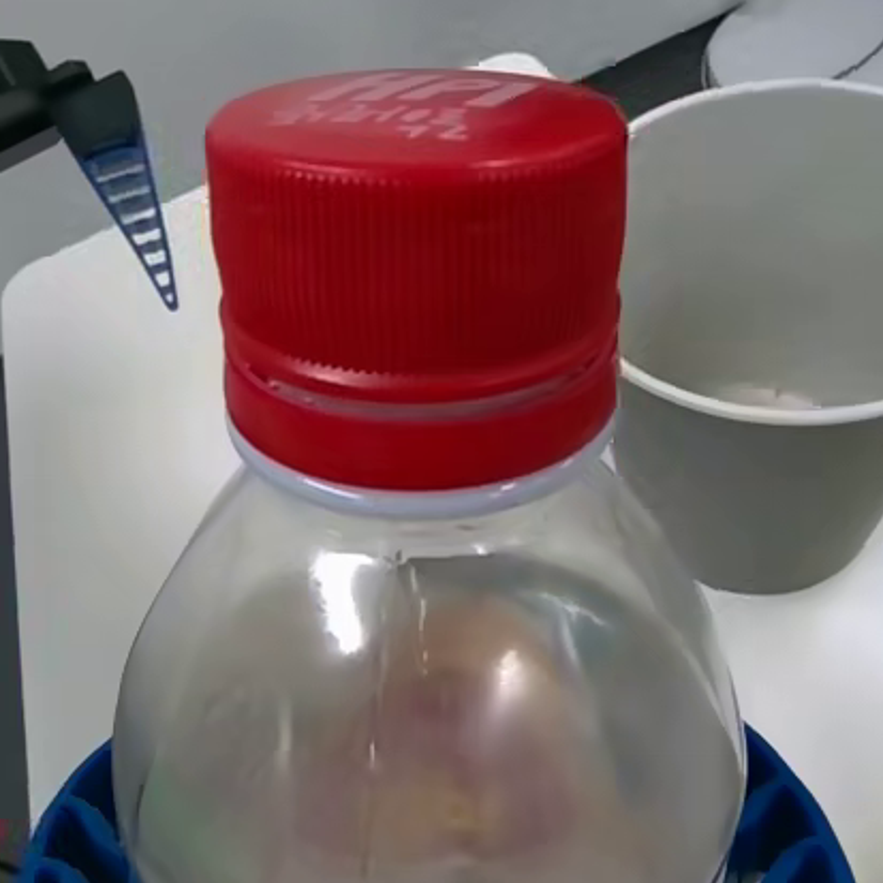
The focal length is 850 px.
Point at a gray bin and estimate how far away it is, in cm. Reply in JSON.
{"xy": [787, 321], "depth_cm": 53.6}
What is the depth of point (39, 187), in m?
1.66
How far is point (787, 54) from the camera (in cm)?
189.7
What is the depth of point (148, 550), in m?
0.63
